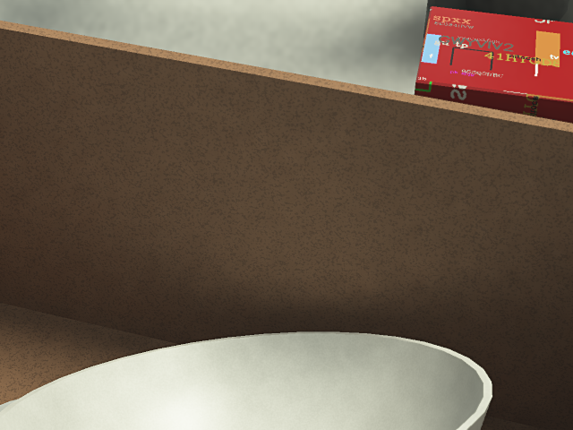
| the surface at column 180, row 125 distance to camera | 46.6 centimetres |
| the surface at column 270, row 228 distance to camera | 48.9 centimetres |
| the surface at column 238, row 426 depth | 48.4 centimetres |
